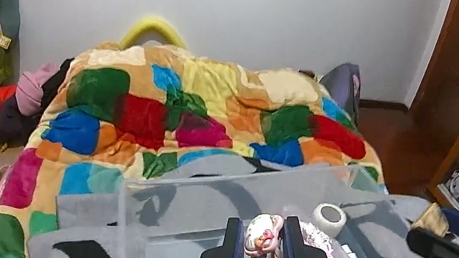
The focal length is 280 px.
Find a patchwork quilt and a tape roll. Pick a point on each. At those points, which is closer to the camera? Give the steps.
Patchwork quilt: pixel (184, 118), depth ≈ 69.0 cm
Tape roll: pixel (328, 215), depth ≈ 30.7 cm
Depths: 30.7 < 69.0
Closer to the camera: tape roll
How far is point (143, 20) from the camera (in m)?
1.32
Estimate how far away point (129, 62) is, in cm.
62.2
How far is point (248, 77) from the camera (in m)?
0.83
